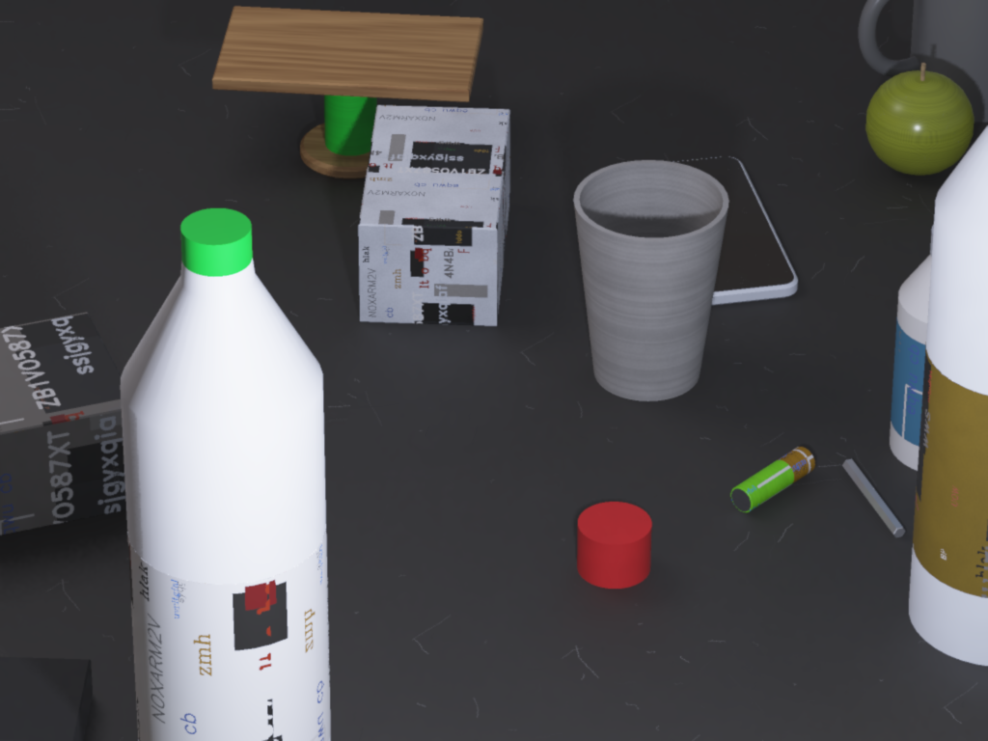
the bottle at (226, 506) further from lens than the box at (434, 216)
Reply YES or NO.
NO

How far away does pixel (553, 545) sit from the point where this was shot? Tell me briefly.
Somewhere near 2.26 metres.

Depth of the battery at (773, 480) from the viewer? Answer in a sentence.
It's 2.28 metres away.

